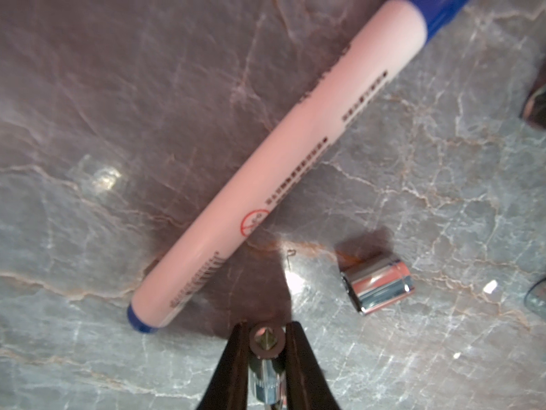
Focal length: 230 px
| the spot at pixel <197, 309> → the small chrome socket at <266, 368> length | 1.3 in |
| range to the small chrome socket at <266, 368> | 3.4 in |
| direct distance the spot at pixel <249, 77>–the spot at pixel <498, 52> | 3.3 in |
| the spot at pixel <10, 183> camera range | 2.5 in |
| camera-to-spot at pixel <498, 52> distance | 3.0 in |
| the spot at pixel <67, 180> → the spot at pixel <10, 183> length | 0.6 in |
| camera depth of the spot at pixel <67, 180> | 2.6 in |
